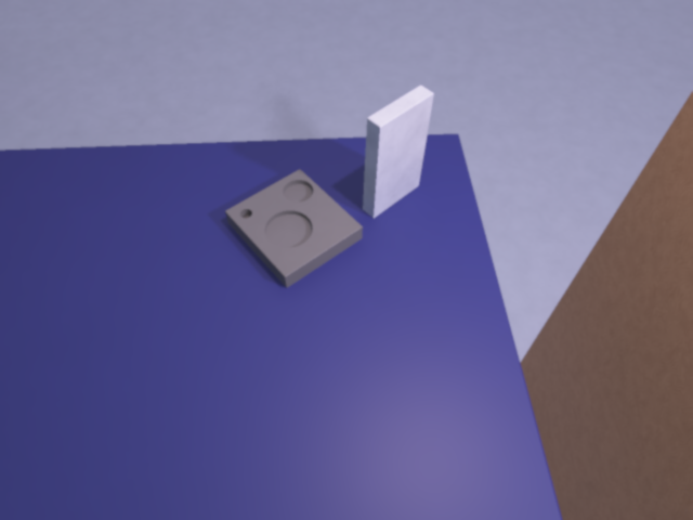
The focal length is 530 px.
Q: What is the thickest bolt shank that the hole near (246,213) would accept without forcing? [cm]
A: 1.3
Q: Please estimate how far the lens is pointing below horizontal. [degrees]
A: 54
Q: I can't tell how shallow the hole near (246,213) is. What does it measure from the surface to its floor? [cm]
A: 1.2
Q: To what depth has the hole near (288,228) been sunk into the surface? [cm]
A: 0.6
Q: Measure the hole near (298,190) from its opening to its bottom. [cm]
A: 0.7
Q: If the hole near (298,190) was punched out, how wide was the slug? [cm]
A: 3.5
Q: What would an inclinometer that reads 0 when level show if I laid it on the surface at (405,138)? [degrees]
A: 90
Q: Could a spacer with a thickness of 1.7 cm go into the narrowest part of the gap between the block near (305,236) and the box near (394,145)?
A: Yes
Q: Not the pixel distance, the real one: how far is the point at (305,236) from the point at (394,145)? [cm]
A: 13.5
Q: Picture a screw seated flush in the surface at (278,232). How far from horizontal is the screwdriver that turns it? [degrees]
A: 90
